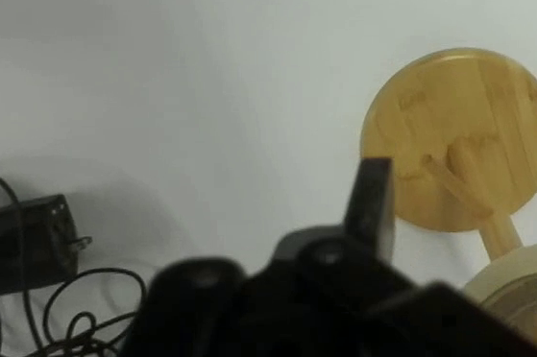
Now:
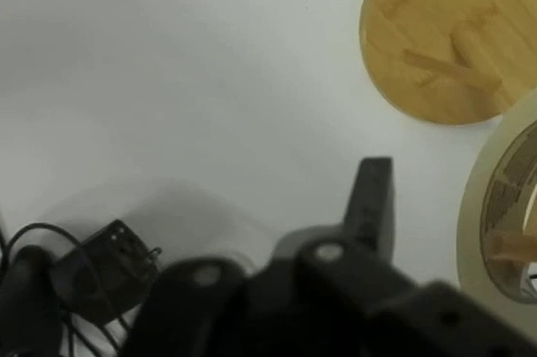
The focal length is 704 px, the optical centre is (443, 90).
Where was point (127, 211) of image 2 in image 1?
[74, 190]
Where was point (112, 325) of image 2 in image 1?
[8, 298]
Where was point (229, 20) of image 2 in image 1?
[257, 53]
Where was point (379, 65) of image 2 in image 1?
[374, 146]
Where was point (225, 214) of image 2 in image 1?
[167, 228]
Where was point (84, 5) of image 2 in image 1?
out of view
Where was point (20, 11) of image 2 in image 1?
out of view
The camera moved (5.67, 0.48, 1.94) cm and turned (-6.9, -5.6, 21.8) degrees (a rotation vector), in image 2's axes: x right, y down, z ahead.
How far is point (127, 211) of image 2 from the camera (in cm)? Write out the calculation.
In image 1: (74, 190)
Lens distortion: small
Corrected for the turn = (74, 190) rotated by (6.9, 5.6, -21.8) degrees = (206, 213)
Disparity in x = 206 - 127 = 79 px
Pixels from centre = 206 - 443 = -237 px
Depth = (focal length * move right - pixels from centre * move ahead) / disparity = (704 * 5.67 - (-237) * 1.94) / 79 = (3991.68 - (-459.78)) / 79 = 4451.46 / 79 = 56.3 cm
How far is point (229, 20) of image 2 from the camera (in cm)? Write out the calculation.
In image 1: (257, 53)
Lens distortion: small
Corrected for the turn = (257, 53) rotated by (6.9, 5.6, -21.8) degrees = (310, 29)
Disparity in x = 310 - 229 = 81 px
Pixels from centre = 310 - 443 = -133 px
Depth = (focal length * move right - pixels from centre * move ahead) / disparity = (704 * 5.67 - (-133) * 1.94) / 81 = (3991.68 - (-258.02)) / 81 = 4249.7 / 81 = 52.5 cm
